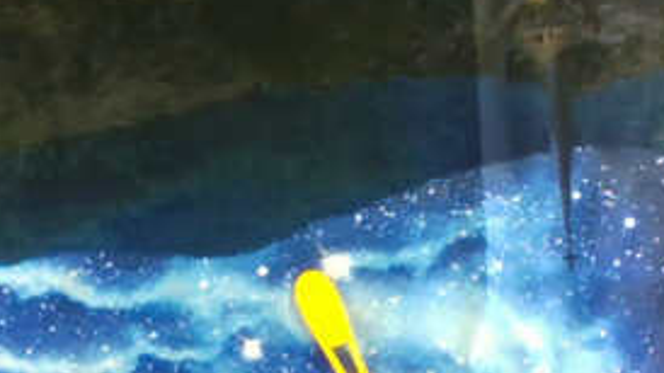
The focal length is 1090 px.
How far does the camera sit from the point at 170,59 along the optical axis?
44.0 centimetres

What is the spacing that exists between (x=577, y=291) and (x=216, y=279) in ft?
0.479

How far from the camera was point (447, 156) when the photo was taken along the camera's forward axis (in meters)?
0.446

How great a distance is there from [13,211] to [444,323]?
180 millimetres

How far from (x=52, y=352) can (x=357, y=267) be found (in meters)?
0.128

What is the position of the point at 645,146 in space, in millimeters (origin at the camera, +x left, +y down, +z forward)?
(-127, -16, 450)

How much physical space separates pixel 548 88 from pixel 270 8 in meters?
0.118

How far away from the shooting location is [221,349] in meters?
0.442

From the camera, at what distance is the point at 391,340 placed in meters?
0.445

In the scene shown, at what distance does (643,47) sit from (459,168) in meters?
0.089

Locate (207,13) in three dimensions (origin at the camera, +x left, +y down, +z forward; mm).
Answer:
(51, -70, 440)

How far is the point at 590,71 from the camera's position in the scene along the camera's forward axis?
0.448 m

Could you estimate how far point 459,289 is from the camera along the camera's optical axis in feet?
1.466

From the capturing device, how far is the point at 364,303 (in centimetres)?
44.5

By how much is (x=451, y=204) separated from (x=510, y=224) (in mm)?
25

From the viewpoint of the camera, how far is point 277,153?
443mm

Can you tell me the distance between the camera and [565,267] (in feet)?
1.471

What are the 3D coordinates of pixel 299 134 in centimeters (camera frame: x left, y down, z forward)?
(1.3, -2.1, 44.3)
